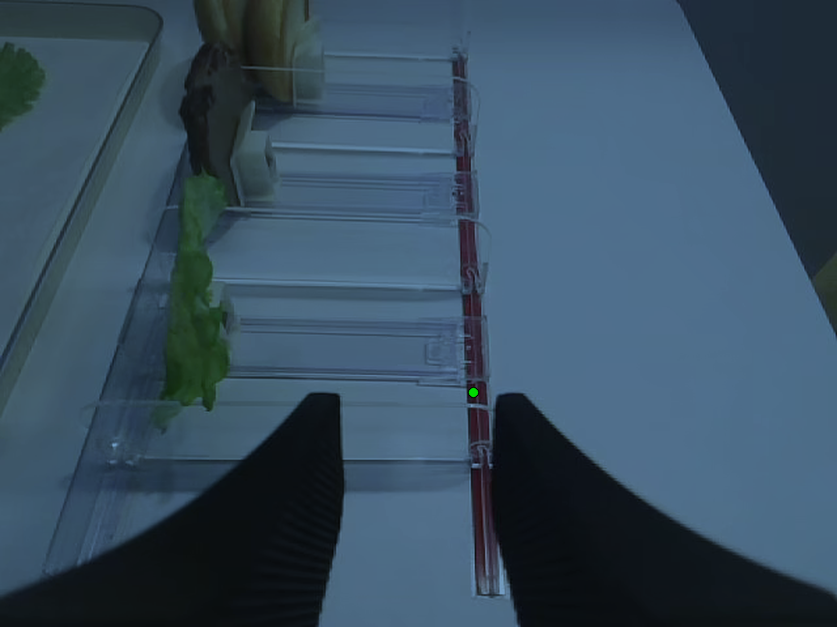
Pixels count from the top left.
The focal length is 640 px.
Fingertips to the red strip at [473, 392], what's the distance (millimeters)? Estimated at 204 mm.
